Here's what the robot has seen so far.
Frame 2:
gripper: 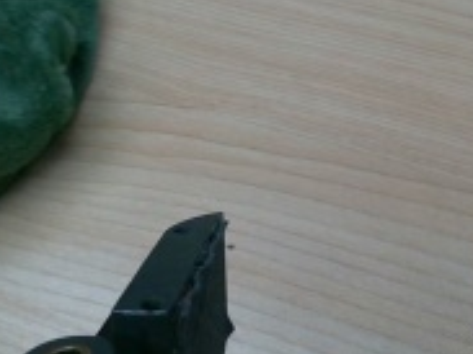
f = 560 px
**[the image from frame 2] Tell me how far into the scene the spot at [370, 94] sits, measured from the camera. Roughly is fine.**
199 mm

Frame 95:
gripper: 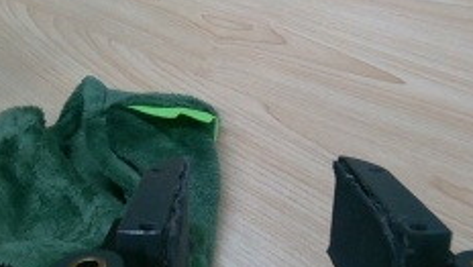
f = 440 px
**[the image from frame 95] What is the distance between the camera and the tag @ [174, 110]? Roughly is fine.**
206 mm

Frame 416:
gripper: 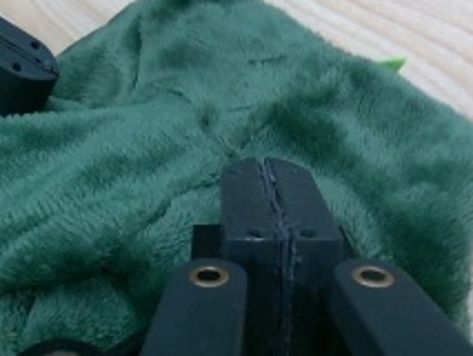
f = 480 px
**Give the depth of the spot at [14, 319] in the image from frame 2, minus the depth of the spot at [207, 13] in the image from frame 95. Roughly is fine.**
-133 mm

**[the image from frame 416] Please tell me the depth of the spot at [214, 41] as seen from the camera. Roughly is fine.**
159 mm

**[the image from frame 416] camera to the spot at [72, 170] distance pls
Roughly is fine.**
113 mm

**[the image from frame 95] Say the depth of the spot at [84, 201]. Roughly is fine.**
180 mm

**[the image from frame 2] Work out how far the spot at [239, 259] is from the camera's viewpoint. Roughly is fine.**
163 mm

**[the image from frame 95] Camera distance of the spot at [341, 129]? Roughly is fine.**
223 mm

